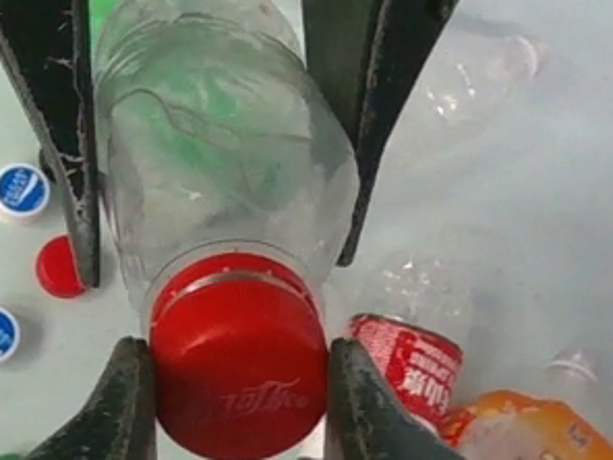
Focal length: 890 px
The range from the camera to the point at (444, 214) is 564 mm.
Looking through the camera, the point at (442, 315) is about 542 mm away.
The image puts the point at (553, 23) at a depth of 644 mm.
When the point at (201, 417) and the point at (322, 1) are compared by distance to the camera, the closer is the point at (201, 417).
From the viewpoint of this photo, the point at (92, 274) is 215 mm away.
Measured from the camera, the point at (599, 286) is 599 mm away.
